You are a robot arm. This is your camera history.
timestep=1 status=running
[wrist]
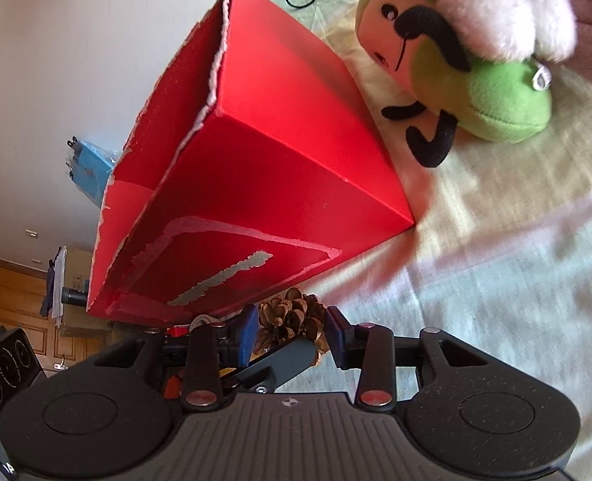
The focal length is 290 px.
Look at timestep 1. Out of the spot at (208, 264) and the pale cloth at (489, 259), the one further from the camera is the spot at (208, 264).
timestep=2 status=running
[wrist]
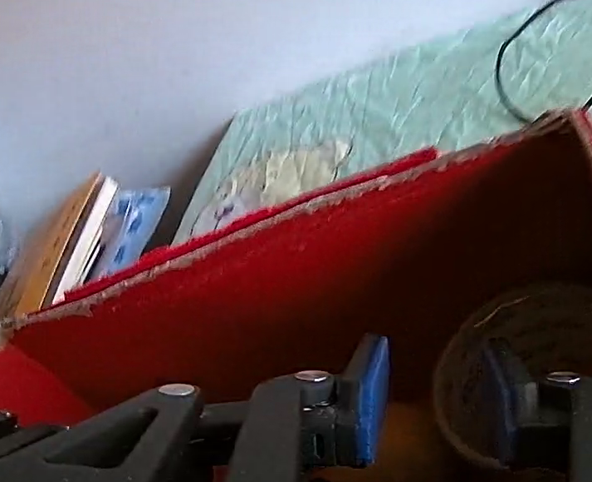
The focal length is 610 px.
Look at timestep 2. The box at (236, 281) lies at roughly 0.258 meters from the camera.
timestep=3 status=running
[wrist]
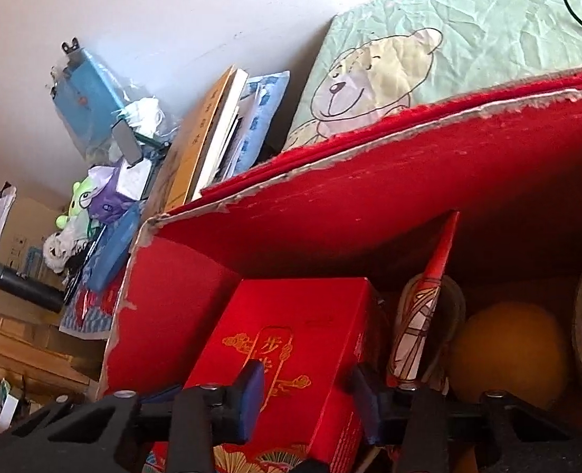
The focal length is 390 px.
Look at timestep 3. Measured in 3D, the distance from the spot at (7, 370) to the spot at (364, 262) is 2.508 meters.
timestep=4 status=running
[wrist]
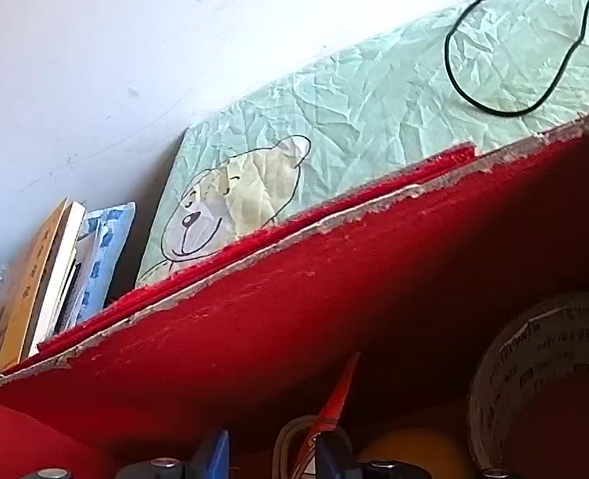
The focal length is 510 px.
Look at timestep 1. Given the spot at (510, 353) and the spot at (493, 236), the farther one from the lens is the spot at (493, 236).
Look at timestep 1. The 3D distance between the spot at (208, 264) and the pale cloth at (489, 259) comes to 0.155 meters.
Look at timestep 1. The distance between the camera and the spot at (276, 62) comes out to 0.126 meters.
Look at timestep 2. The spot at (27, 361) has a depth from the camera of 0.309 meters.
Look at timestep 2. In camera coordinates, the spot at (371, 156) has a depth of 0.495 meters.
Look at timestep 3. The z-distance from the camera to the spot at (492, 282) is 0.203 meters.
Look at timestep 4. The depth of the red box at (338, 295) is 0.174 meters.
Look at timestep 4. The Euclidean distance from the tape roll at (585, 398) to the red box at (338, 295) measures 0.125 meters.
